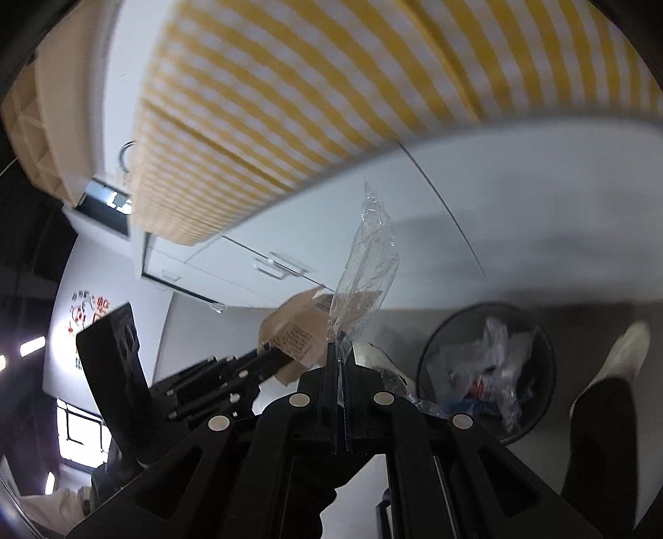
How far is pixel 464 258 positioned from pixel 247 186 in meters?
0.314

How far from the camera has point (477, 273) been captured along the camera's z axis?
38.4cm

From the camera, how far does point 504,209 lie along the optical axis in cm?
22.0

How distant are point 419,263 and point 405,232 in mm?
101

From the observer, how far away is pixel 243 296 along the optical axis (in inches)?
45.28

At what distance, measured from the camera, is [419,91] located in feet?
0.352

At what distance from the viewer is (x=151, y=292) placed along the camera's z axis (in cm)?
345.6

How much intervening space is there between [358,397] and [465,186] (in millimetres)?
220

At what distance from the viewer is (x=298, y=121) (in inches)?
5.87

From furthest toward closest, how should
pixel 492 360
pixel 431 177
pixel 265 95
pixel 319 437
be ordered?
pixel 492 360 > pixel 431 177 > pixel 265 95 > pixel 319 437

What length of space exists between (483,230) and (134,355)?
15.27 inches

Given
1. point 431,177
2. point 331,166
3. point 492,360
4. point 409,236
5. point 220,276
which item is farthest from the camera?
point 220,276

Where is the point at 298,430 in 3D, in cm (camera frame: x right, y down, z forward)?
(-1.0, 4.3, 6.6)

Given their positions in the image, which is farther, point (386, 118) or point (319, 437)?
point (386, 118)

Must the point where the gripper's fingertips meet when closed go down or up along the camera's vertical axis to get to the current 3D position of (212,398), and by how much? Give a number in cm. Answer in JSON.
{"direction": "down", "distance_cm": 4.2}

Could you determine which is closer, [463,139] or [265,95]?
[265,95]

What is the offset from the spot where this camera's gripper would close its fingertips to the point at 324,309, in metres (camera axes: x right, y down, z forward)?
(-0.009, -0.017, 0.075)

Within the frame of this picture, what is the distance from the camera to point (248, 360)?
20.4 centimetres

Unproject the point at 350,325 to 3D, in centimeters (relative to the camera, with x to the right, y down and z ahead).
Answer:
(0.9, 2.1, 12.9)

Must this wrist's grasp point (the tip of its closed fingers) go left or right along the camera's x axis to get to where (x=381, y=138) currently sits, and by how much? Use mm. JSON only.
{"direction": "right", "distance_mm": 31}

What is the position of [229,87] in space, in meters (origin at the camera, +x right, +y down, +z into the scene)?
(-0.069, -0.131, 0.121)

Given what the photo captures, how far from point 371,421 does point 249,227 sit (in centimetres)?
40.0

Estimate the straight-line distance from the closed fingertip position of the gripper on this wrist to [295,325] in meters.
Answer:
0.077

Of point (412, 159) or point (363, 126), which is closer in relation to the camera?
point (363, 126)

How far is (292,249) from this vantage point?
470mm

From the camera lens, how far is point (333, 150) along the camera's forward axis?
0.565ft

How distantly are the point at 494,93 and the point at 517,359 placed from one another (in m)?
0.402
